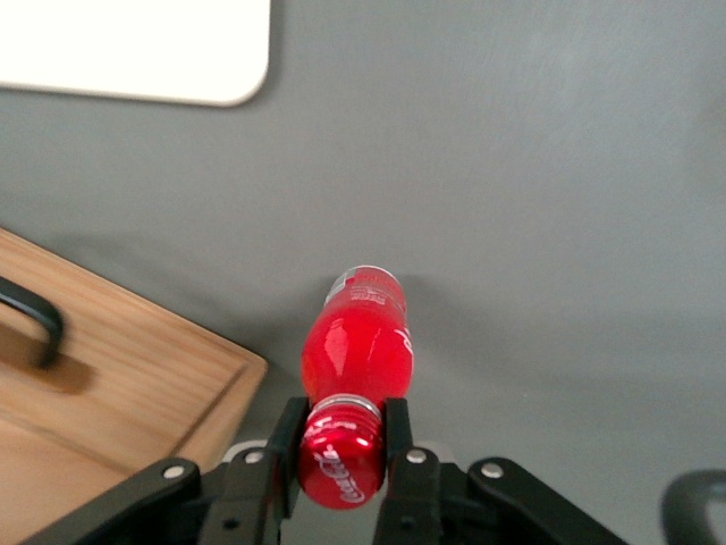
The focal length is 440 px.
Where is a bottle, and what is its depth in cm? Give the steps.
Position in the image: (356, 351)
Endpoints: (303, 385), (407, 389)
Apparent size = sqrt((407 - 303)^2 + (389 - 385)^2) = 104 px
Physical size ≈ 4.3 cm
Distance from the camera = focal length * physical size / apparent size = 440 * 4.3 / 104 = 18.2 cm
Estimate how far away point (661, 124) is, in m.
0.323
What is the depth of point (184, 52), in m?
0.316
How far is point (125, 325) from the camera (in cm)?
30.5
